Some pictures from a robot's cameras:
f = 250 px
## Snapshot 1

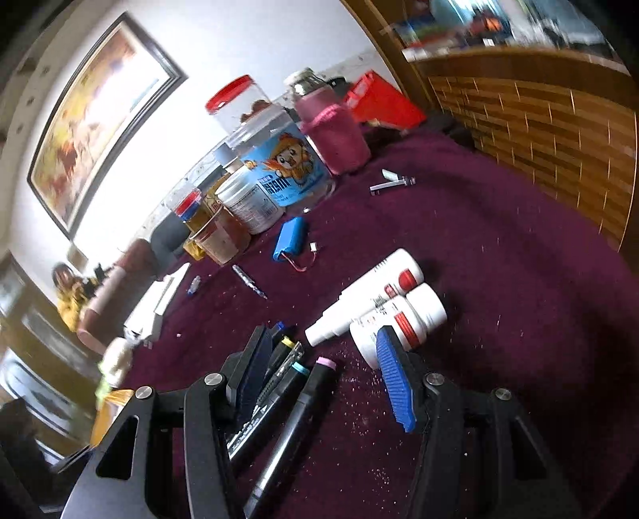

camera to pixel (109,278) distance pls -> The camera is 118.9 centimeters from pixel (109,278).
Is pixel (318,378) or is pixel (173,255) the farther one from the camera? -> Farther: pixel (173,255)
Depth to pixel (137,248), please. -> It's 151.0 centimeters away.
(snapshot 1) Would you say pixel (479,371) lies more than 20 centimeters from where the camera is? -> No
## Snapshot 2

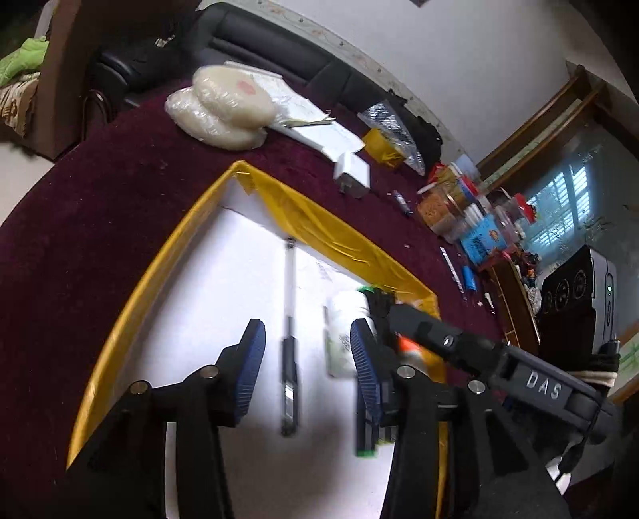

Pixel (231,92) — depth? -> I'd estimate 19.2 centimeters.
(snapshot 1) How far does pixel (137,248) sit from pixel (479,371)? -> About 206.7 centimeters.
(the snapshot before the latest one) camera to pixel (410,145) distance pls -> 29.7 centimeters from the camera.
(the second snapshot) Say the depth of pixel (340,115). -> The depth is 52.7 centimeters.
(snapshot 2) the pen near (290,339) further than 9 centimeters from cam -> Yes
